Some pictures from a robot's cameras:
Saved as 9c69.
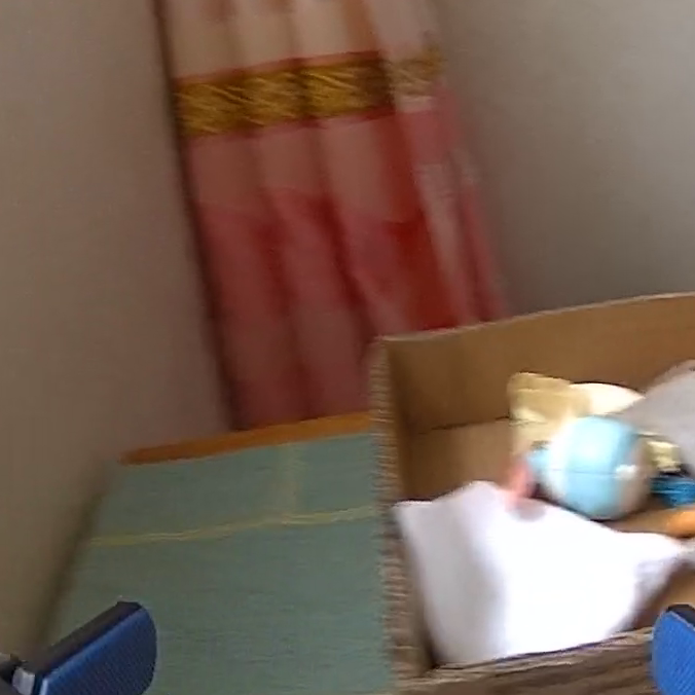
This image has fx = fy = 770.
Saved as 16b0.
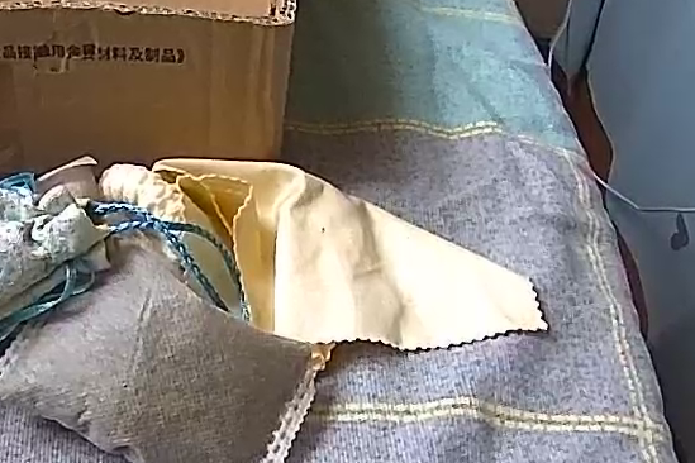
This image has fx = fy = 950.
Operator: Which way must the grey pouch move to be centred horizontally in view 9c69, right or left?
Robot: left
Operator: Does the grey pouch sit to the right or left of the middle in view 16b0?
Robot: left
